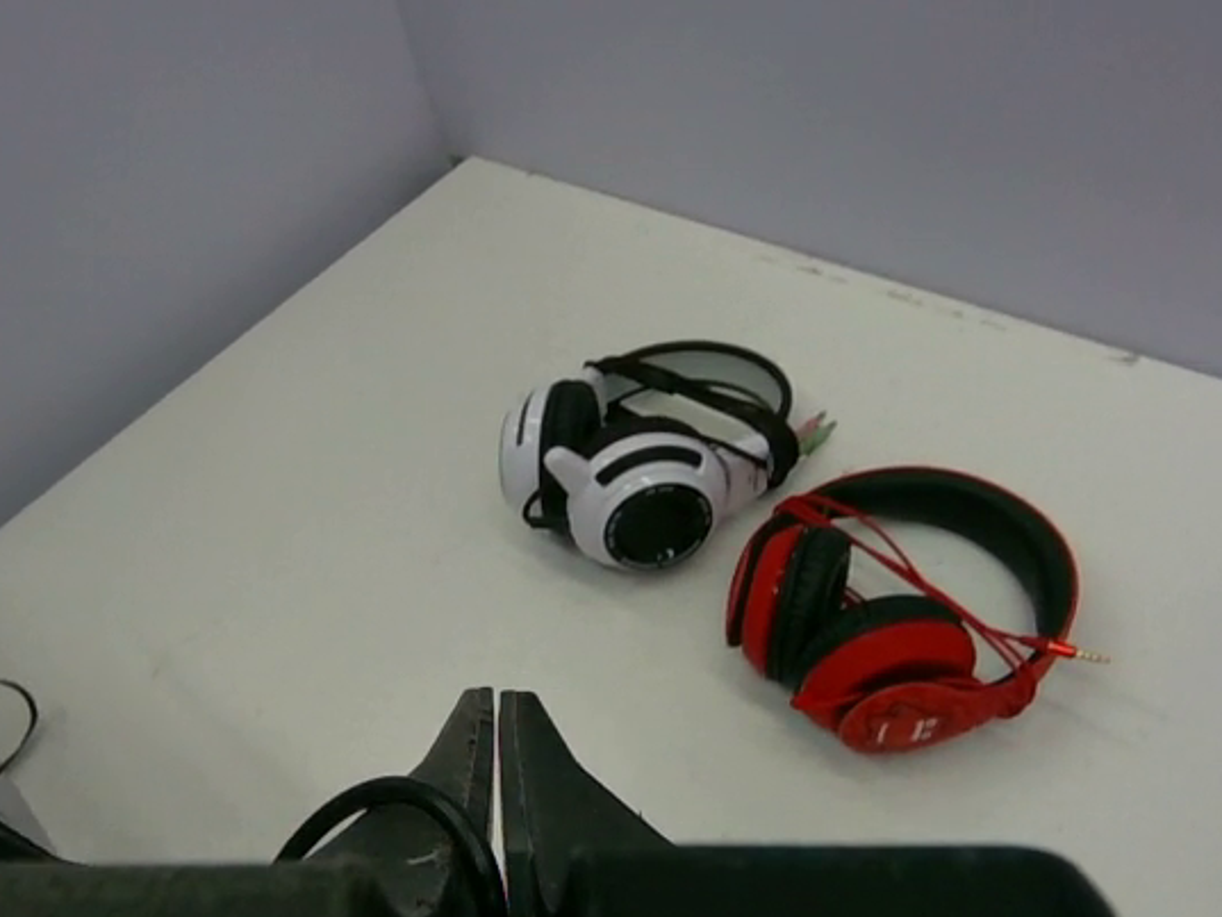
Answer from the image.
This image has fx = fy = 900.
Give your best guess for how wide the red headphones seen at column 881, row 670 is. It measures about 7.1 inches.
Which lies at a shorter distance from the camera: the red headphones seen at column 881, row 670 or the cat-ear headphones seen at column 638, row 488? The red headphones is closer to the camera.
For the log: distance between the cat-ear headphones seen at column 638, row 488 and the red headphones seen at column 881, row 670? Close to 6.4 inches.
